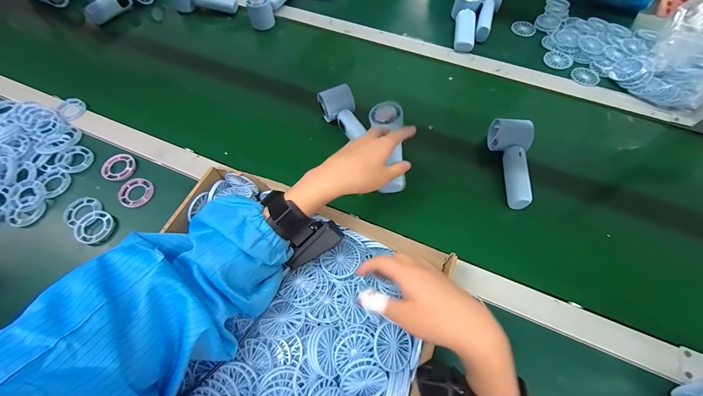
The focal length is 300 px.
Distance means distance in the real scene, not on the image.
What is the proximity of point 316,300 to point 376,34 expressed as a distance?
587 millimetres

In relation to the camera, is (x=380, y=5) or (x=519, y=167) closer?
(x=519, y=167)

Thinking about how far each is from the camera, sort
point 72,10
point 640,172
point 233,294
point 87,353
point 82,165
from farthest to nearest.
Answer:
1. point 72,10
2. point 640,172
3. point 82,165
4. point 233,294
5. point 87,353

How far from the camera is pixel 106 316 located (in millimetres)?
219

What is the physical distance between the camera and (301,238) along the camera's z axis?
33.9 cm

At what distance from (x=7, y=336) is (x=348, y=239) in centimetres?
29.6

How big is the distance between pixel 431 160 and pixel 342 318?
14.58 inches

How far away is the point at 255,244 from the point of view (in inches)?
11.89

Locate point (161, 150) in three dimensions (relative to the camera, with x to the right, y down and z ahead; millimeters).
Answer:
(-326, -82, 512)

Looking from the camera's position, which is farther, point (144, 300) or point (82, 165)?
point (82, 165)

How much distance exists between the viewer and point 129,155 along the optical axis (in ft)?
1.66

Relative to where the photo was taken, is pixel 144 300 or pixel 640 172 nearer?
pixel 144 300

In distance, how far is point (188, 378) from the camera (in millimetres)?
316

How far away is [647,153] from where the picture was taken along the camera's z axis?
0.63m

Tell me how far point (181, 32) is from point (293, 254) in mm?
820

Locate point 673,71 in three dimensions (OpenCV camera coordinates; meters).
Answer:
(0.604, -0.236, 0.558)

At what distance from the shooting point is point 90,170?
0.50 m

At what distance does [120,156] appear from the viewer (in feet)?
1.65

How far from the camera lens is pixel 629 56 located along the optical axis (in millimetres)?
594

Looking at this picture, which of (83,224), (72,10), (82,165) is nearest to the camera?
(83,224)

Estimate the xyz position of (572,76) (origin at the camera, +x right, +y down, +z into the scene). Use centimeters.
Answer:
(44.1, -24.3, 59.6)

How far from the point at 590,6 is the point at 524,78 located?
1.016 ft

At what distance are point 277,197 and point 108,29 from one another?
761mm
